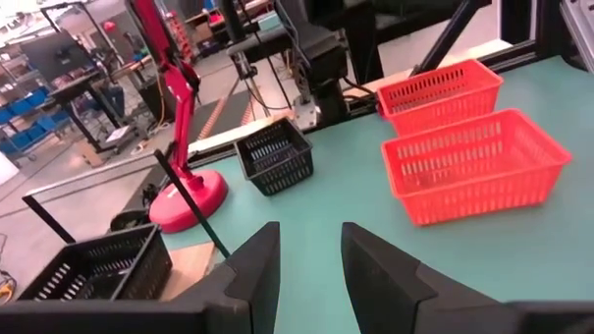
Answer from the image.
(1) In 3D, how far are the fingertips from the orange basket at pixel 479,166 (millimeters)? Number only.
Solution: 343
